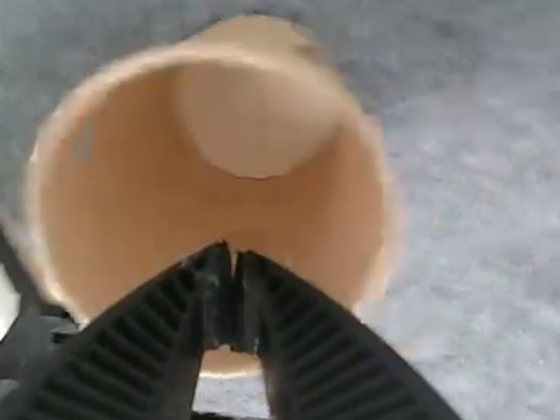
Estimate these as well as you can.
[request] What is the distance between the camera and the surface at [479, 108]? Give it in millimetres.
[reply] I'd say 206 mm.
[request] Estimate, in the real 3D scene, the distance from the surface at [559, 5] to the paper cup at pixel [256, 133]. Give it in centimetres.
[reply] Approximately 10.0 cm.
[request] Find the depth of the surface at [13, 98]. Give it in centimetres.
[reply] Roughly 20.8 cm from the viewpoint.
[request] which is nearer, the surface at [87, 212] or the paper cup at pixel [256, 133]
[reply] Closer: the surface at [87, 212]
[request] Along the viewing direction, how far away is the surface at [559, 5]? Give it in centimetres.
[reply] I'd say 18.9 cm.
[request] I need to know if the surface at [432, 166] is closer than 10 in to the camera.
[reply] yes
